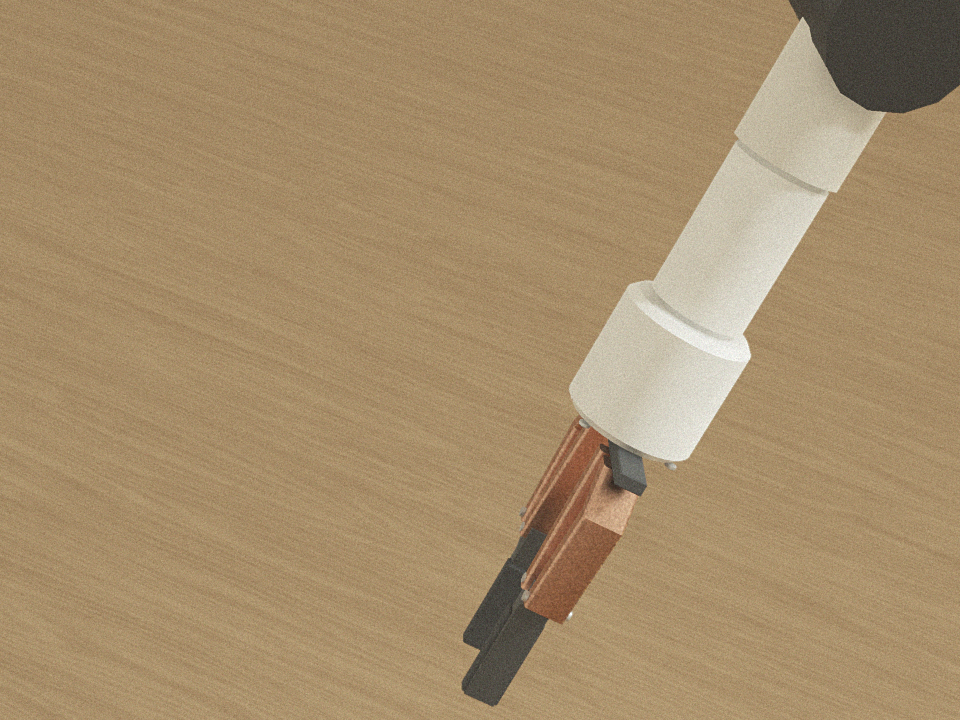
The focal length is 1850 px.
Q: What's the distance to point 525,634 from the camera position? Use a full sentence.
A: From where the picture was taken, point 525,634 is about 0.771 m away.
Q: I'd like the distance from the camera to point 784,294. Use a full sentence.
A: The camera's distance to point 784,294 comes out to 3.636 m.
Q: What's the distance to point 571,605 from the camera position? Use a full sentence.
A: Judging by eye, point 571,605 is 0.747 m from the camera.
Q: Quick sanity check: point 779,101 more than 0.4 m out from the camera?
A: yes
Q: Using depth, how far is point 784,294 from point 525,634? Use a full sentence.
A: The 3D distance between point 784,294 and point 525,634 comes to 2.933 m.
